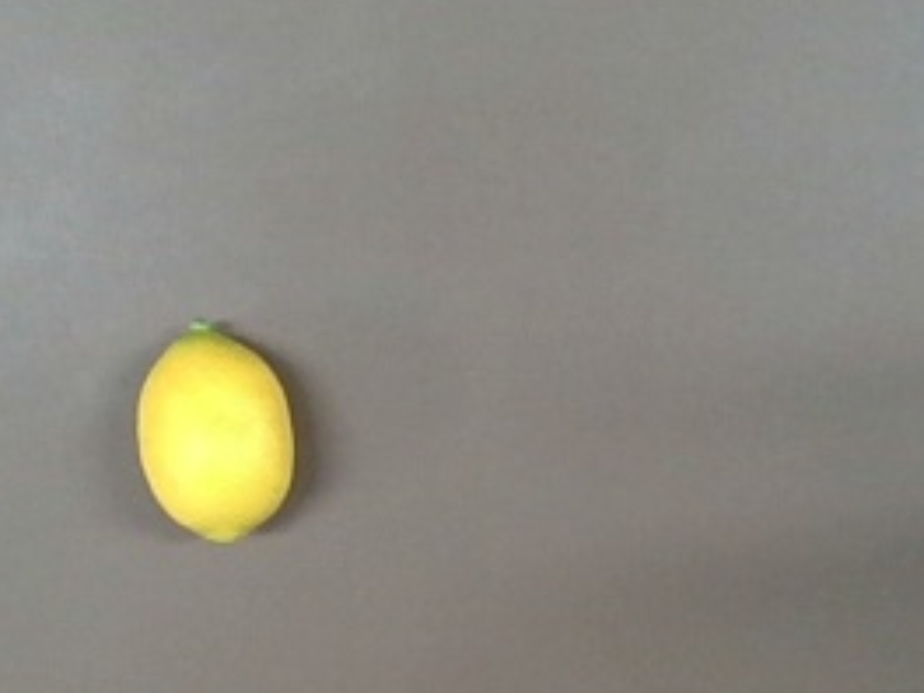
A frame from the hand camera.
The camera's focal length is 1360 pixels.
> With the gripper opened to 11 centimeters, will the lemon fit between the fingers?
yes
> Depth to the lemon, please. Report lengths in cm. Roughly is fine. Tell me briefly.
Measured from the camera, the lemon is 54 centimeters away.
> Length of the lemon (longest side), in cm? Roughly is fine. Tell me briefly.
The object referred to as the lemon is roughly 9 centimeters long.
